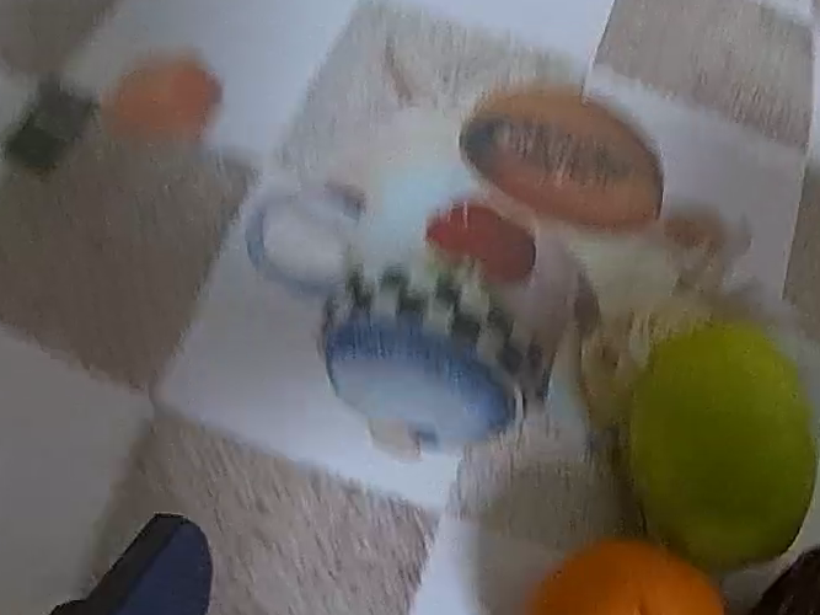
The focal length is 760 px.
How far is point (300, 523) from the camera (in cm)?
14.5
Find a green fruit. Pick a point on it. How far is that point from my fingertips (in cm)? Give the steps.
Where the fingertips would meet: pixel (514, 495), depth: about 13.1 cm
Green fruit: pixel (718, 424), depth: about 13.6 cm
Ahead = object depth - fingertip depth = 13.6 - 13.1 = 0.5 cm
Right of the fingertips: about 3.8 cm
Down from the fingertips: about -1.1 cm
Distance = sqrt(ahead^2 + right^2 + down^2) = sqrt(0.5^2 + 3.8^2 + (-1.1)^2) = 4.0 cm
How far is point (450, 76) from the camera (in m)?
0.19
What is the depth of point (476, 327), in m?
0.17
